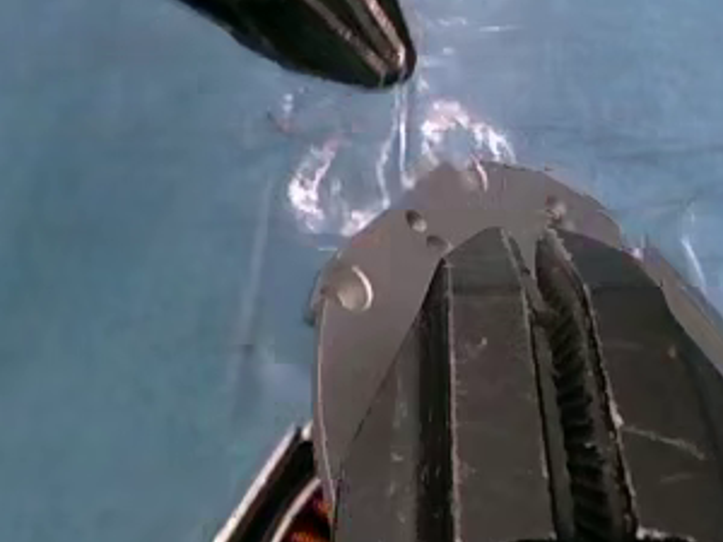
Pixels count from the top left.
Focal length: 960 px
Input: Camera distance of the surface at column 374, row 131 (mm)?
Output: Maybe 258 mm.
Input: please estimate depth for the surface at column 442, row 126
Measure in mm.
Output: Looks like 258 mm.
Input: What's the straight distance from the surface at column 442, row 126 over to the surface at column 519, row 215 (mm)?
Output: Approximately 139 mm.
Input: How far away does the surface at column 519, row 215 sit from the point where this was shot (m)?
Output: 0.123 m.
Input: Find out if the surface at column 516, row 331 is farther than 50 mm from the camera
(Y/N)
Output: Y
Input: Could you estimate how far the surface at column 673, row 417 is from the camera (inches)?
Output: 2.7 in or so.
